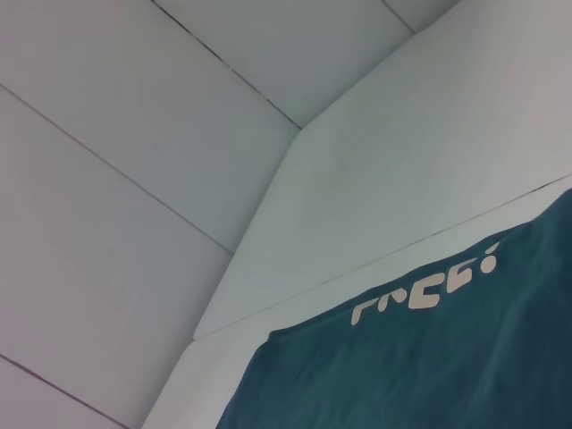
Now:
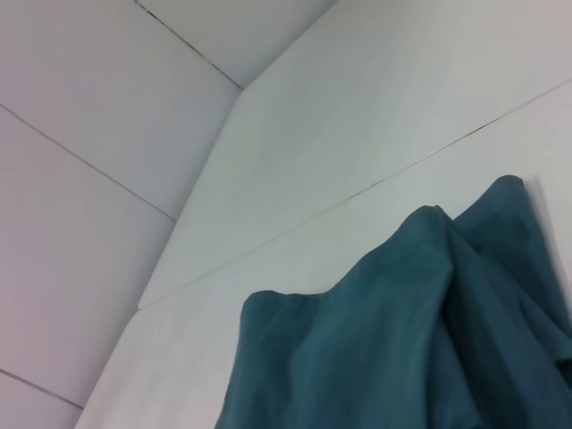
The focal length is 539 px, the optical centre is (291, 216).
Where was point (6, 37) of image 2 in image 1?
[86, 77]
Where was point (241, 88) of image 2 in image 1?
[299, 127]
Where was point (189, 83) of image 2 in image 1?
[250, 122]
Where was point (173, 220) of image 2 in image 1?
[230, 253]
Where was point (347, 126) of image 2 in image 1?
[407, 173]
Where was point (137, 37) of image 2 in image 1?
[204, 78]
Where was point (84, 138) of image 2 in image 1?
[151, 173]
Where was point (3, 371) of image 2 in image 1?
[65, 393]
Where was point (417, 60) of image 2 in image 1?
[480, 112]
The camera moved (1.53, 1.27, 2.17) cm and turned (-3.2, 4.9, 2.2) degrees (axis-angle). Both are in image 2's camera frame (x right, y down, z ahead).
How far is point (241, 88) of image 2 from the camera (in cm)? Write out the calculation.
Same point in image 1: (299, 127)
Lens distortion: small
Corrected for the turn = (299, 127) rotated by (3.2, -4.9, -2.2) degrees = (249, 96)
Disparity in x = 249 - 241 = 8 px, too small to triangulate
Estimated depth ≈ 126.7 cm
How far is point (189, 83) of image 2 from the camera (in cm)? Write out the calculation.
Same point in image 1: (250, 122)
Lens distortion: small
Corrected for the turn = (250, 122) rotated by (3.2, -4.9, -2.2) degrees = (198, 92)
Disparity in x = 198 - 189 = 9 px, too small to triangulate
Estimated depth ≈ 118.8 cm
